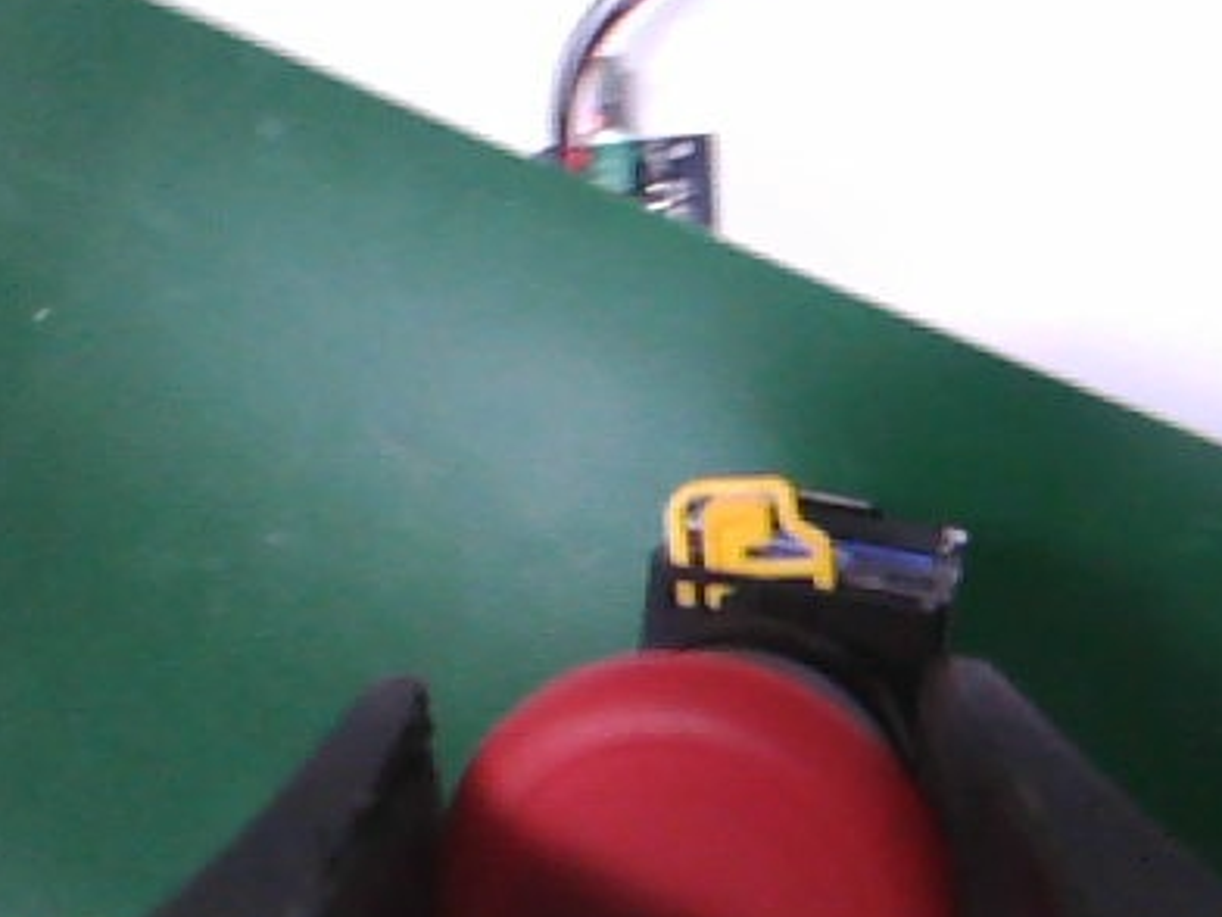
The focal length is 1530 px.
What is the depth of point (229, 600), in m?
0.242
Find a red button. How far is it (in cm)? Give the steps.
Location: (696, 874)
Edges: (444, 904), (949, 904)
Size in the image = 949 − 444 = 505 px
Physical size ≈ 3.3 cm
Distance = focal length × physical size / size in the image = 1530 × 3.3 / 505 = 10.0 cm
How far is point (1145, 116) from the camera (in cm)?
29.4
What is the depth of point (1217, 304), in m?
0.291
